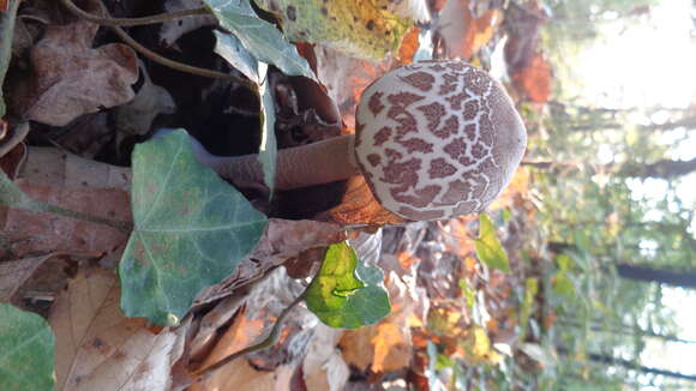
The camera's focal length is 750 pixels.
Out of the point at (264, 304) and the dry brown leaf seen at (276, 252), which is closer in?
the dry brown leaf seen at (276, 252)
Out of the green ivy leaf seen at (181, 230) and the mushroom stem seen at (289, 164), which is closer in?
the green ivy leaf
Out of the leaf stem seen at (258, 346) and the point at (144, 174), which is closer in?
the point at (144, 174)
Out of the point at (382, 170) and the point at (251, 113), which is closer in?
the point at (382, 170)
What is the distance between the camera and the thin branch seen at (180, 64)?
about 230 millimeters
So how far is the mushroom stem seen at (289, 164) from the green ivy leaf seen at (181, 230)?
about 63 millimeters
